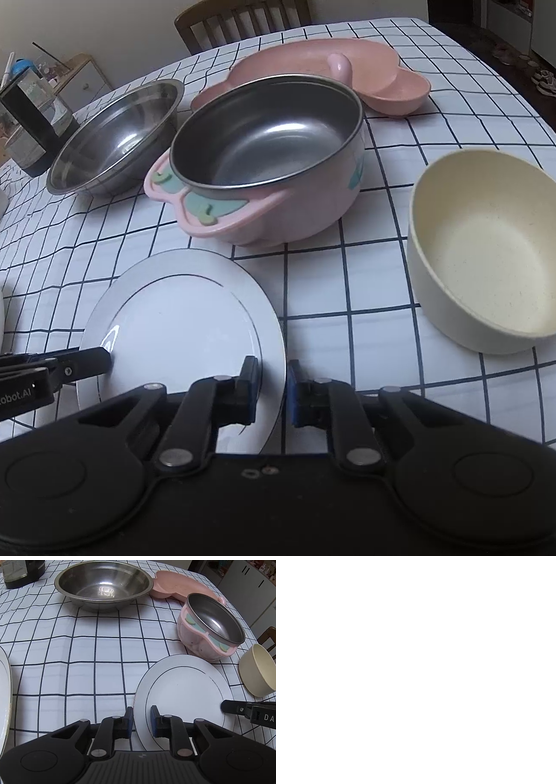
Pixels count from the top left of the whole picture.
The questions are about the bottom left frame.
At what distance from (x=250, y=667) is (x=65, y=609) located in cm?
36.0

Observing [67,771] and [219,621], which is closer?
[67,771]

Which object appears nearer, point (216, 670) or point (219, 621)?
point (216, 670)

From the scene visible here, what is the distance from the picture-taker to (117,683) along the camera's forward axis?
18.9cm

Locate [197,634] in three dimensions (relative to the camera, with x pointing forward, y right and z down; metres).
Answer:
(0.181, 0.080, -0.051)

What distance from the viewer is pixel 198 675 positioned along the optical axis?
19.4 cm

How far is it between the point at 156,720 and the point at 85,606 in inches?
8.36

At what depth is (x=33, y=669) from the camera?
170mm

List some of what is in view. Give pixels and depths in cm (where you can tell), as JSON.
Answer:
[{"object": "large steel bowl", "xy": [104, 583], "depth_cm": 29.3}, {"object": "checked tablecloth", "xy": [85, 654], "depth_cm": 19.9}, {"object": "pink steel-lined bowl", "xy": [212, 622], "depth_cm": 25.6}, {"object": "cream bowl", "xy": [259, 669]}, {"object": "kettle", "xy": [24, 563]}, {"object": "pink divided tray", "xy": [173, 586], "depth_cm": 35.7}]

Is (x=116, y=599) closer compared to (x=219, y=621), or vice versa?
(x=116, y=599)

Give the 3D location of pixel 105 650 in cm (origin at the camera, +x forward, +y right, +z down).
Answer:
(21.0, -4.7, -3.2)

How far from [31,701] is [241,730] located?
1.065 feet

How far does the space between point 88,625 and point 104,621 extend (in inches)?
1.09

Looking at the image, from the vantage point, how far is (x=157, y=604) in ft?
0.965

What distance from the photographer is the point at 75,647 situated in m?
0.202

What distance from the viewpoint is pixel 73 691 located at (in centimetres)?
17.0

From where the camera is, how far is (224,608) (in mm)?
237

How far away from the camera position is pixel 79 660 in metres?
0.193
